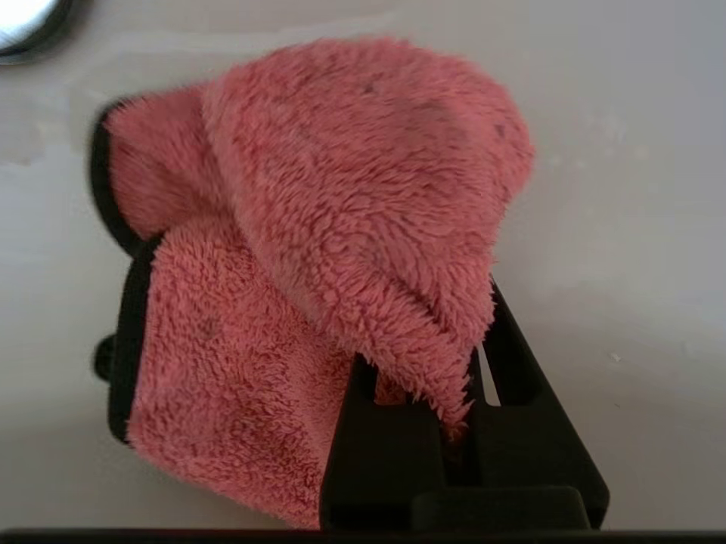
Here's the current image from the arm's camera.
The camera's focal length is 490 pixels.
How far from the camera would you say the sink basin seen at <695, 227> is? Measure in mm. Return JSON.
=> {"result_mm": 169}
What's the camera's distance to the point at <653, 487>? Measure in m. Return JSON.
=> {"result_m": 0.165}
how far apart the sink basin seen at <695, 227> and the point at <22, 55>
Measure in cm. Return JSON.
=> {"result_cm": 25.1}
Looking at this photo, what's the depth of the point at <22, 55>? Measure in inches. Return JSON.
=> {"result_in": 7.3}
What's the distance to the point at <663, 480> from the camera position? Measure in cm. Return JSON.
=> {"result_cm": 16.6}
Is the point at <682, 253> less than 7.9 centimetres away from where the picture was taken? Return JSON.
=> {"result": false}
